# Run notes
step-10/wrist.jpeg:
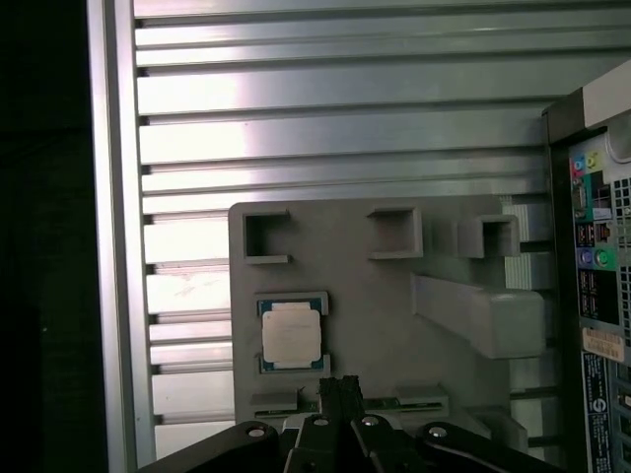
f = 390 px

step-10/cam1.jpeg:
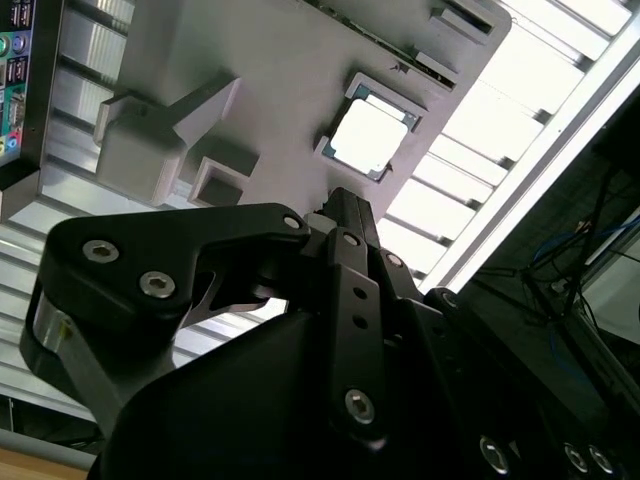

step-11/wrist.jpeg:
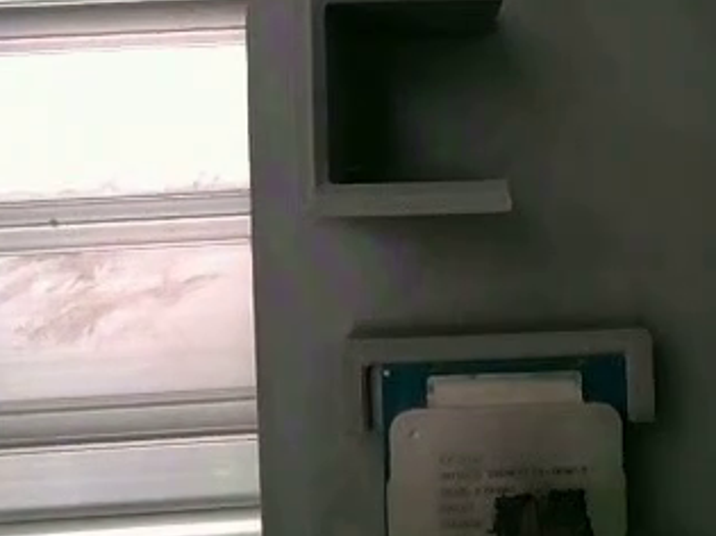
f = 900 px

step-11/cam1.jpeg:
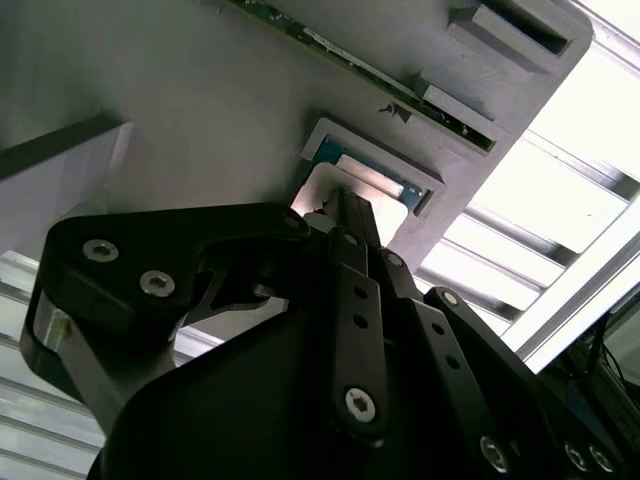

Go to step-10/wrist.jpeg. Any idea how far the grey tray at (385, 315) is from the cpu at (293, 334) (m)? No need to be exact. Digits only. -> 0.07
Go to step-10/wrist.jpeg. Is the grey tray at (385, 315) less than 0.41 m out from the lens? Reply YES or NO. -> YES
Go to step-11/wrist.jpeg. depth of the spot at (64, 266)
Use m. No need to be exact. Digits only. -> 0.19
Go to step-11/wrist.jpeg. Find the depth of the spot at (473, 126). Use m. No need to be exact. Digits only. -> 0.17
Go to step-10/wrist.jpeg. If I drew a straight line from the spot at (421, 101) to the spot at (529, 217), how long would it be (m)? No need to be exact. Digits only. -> 0.13
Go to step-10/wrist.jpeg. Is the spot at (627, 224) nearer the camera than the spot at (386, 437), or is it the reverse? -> spot at (386, 437)
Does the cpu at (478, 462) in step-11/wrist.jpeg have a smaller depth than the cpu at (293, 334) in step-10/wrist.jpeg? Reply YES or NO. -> YES
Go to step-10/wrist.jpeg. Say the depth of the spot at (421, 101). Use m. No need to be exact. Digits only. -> 0.32
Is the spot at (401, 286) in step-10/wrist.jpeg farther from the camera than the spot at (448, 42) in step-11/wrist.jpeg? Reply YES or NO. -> YES
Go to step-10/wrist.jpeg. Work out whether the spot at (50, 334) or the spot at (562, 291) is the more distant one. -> spot at (50, 334)
